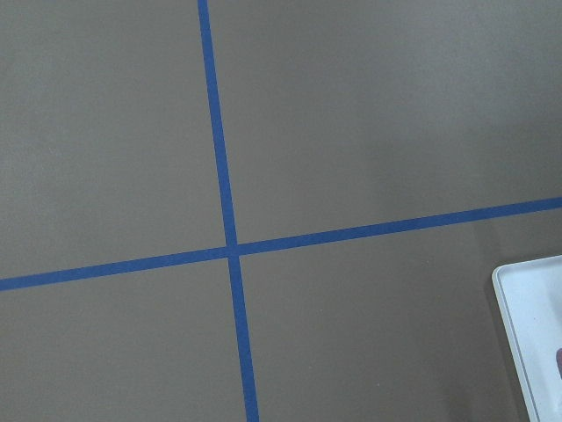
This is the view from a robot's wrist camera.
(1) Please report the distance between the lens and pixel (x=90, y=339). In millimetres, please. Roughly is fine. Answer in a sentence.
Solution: Along the camera's viewing axis, pixel (x=90, y=339) is 341 mm out.
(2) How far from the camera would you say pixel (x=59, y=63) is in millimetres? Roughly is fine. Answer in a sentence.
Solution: From the viewpoint of this photo, pixel (x=59, y=63) is 403 mm away.
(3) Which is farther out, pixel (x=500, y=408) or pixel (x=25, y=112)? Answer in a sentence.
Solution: Comparing pixel (x=25, y=112) and pixel (x=500, y=408), the more distant object is pixel (x=25, y=112).
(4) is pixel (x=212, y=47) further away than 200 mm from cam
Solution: Yep.
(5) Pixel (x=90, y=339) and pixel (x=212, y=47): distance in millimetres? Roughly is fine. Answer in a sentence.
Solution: Pixel (x=212, y=47) lies at a distance from pixel (x=90, y=339) of about 294 mm.
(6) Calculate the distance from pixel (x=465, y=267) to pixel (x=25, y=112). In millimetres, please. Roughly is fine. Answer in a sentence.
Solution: The distance from pixel (x=465, y=267) to pixel (x=25, y=112) is 432 mm.
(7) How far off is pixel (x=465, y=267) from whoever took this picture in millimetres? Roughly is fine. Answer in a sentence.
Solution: The estimated depth of pixel (x=465, y=267) from the camera is 356 mm.
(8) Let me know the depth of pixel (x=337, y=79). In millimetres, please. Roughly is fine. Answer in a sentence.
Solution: In camera coordinates, pixel (x=337, y=79) has a depth of 400 mm.
